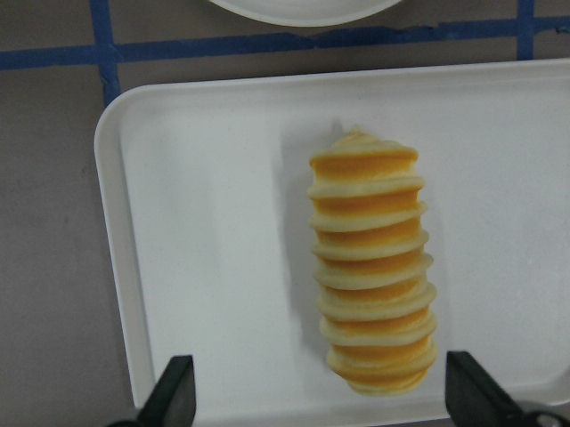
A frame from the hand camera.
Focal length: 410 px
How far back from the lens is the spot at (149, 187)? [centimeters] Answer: 24.2
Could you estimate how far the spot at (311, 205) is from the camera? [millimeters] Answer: 250
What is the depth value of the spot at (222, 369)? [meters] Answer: 0.268
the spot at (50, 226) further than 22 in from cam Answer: No
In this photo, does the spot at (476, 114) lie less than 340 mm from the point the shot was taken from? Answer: Yes
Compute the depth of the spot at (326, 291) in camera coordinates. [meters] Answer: 0.233
